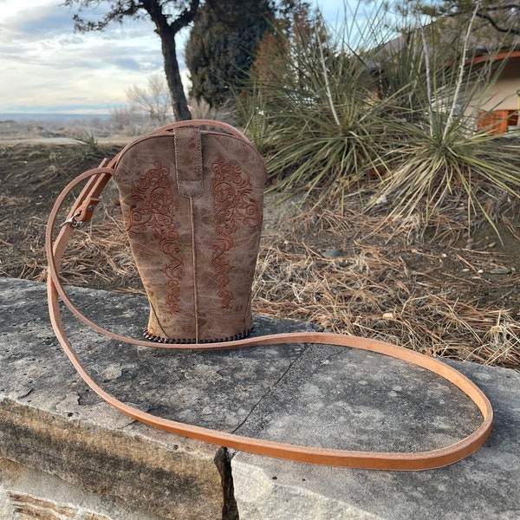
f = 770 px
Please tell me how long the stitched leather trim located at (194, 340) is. 5.1 in
